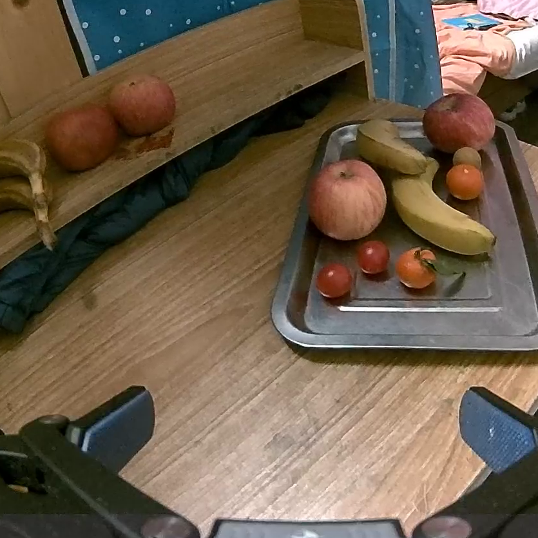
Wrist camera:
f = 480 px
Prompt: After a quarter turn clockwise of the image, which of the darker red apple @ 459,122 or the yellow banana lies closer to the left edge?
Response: the yellow banana

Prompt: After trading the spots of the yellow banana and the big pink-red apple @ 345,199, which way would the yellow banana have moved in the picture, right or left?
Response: left

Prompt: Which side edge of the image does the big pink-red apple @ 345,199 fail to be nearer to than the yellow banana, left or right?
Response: right

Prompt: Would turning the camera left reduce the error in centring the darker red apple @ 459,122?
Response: no

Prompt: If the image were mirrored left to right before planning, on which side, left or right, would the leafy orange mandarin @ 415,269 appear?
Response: left

